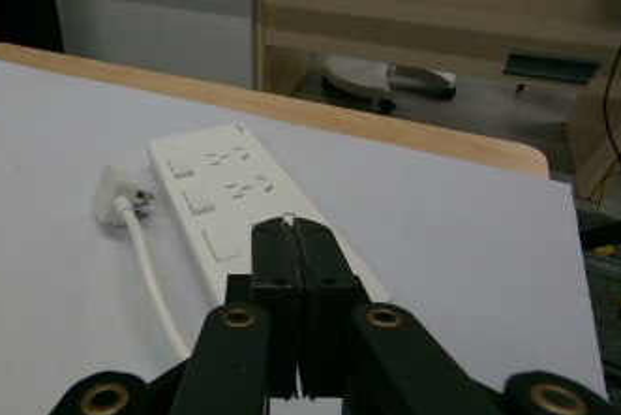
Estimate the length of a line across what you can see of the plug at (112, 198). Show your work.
True span ≈ 3.8 cm
Edges: (97, 215), (134, 177)
Span in the image = sqrt((134 - 97)^2 + (215 - 177)^2) = 53 px
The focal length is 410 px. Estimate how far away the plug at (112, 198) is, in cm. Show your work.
Depth = focal length * true span / span in the image = 410 * 3.8 / 53 = 29.4 cm
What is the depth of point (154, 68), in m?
1.669
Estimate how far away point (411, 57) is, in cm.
133.1
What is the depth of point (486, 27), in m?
1.197
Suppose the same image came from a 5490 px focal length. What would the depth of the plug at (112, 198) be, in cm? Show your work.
Depth = focal length * true span / span in the image = 5490 * 3.8 / 53 = 393.6 cm
